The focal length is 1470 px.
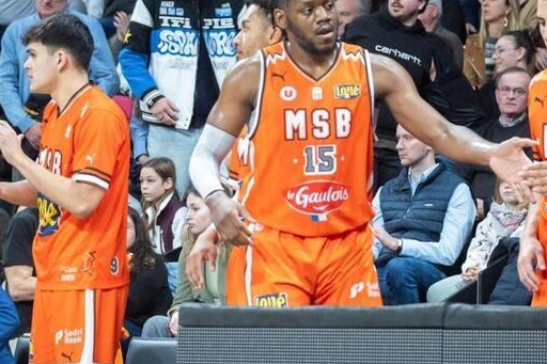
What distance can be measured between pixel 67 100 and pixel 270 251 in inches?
55.5

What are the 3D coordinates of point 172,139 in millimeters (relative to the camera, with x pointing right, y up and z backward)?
(-643, 272, -9421)

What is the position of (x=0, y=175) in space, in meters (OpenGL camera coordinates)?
(-1.85, 0.04, -10.03)

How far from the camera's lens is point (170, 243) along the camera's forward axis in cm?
886

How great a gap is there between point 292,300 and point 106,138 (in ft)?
4.23

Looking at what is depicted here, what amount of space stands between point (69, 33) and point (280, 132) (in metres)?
1.35

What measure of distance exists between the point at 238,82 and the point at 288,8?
337mm

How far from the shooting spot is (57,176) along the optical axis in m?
5.93

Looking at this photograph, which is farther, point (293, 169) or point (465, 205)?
point (465, 205)

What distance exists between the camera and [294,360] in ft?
12.3

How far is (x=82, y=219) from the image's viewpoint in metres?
6.00

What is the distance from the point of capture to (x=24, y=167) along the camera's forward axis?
5.79 metres

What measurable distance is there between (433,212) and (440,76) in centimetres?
119

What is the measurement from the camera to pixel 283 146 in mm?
5381

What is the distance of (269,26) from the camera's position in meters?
6.97

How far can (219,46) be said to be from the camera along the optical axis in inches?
363

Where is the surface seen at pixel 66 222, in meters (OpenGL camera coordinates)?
(-0.84, -0.17, -6.03)

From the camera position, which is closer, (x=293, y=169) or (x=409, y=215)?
(x=293, y=169)

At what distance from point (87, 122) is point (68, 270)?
2.06ft

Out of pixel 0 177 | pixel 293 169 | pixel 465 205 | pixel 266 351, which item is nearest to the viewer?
pixel 266 351

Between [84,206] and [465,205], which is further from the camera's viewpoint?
[465,205]

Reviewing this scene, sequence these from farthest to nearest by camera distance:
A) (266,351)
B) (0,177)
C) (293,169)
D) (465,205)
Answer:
(0,177)
(465,205)
(293,169)
(266,351)

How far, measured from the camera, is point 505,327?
3.54 m
